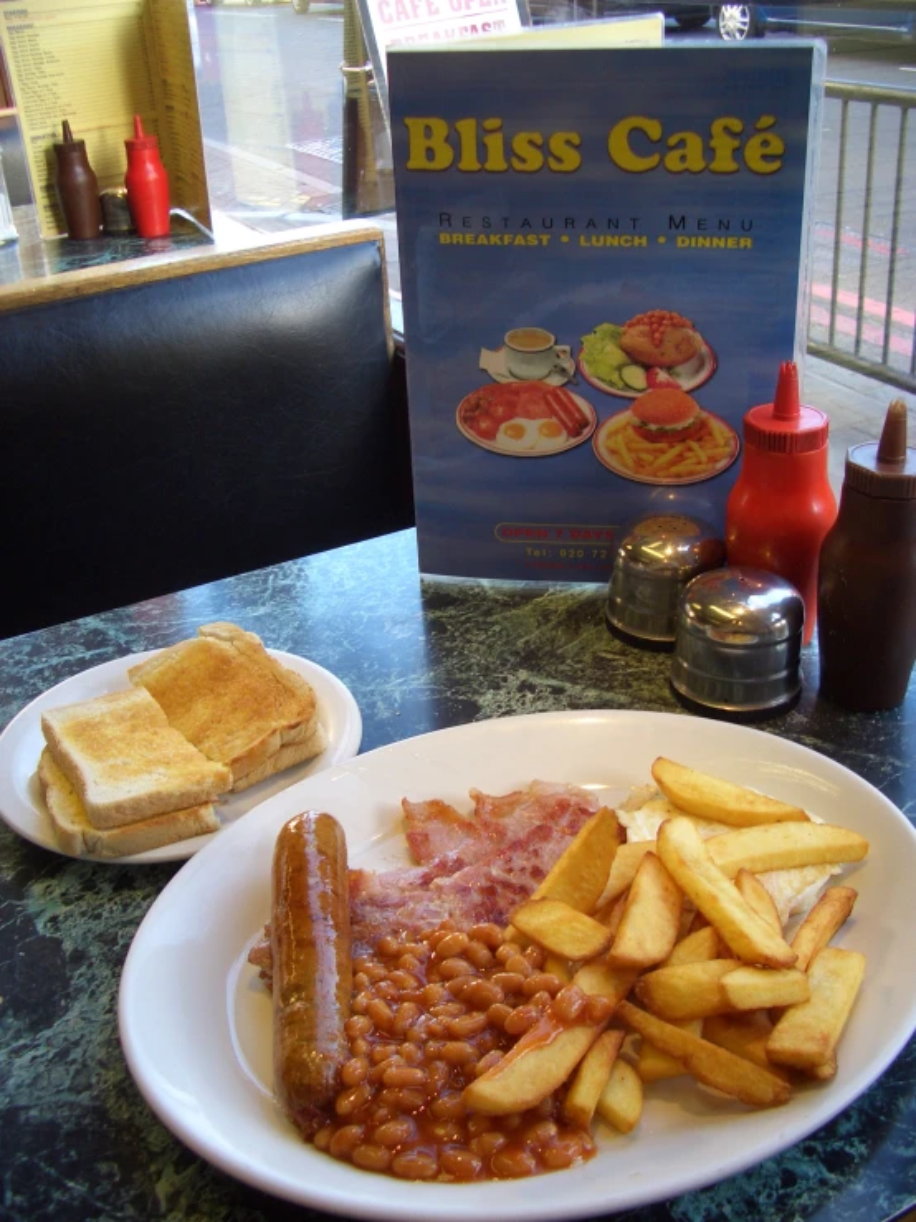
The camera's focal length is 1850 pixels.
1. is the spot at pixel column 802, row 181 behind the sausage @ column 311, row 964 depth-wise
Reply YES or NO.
YES
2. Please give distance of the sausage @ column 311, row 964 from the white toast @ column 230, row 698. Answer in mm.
about 226 mm
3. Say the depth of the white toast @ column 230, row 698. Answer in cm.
about 91.8 cm
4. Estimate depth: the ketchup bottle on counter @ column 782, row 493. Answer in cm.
about 91.8 cm
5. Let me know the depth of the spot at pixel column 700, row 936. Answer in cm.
about 72.8 cm
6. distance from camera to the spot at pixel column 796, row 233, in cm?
about 91.3 cm
